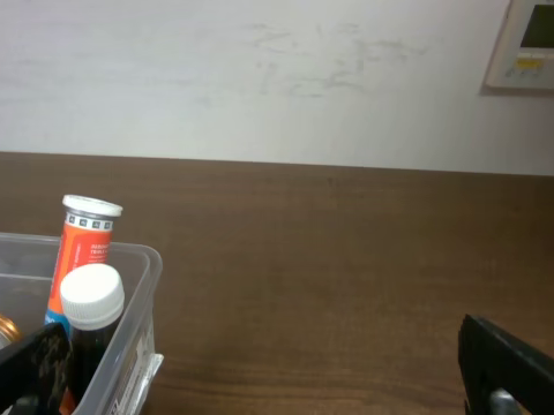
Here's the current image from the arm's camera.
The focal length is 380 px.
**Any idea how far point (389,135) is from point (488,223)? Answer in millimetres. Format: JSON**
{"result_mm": 198}

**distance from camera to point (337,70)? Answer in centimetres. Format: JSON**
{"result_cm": 56.2}

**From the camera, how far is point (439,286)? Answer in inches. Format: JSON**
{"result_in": 15.3}

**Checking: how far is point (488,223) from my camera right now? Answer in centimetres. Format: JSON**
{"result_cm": 50.9}

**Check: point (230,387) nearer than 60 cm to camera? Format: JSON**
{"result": true}

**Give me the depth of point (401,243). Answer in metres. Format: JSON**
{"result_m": 0.449}

